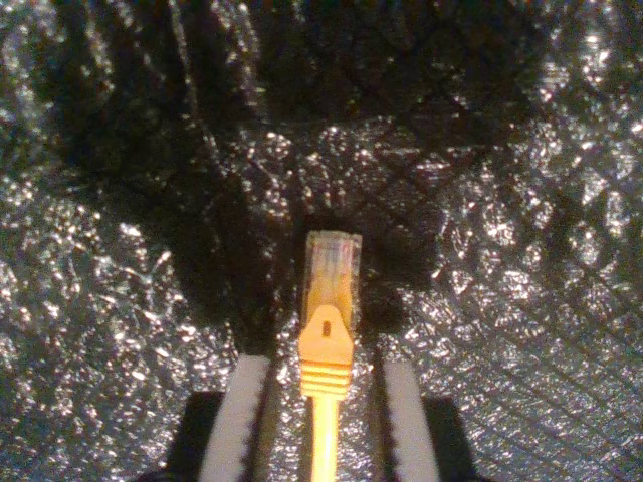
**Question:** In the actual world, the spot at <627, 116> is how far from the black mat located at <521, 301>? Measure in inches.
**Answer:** Around 2.0 in

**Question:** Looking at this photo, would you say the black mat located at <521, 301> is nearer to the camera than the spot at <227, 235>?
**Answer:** No

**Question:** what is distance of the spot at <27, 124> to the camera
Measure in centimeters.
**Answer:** Around 11.0 cm

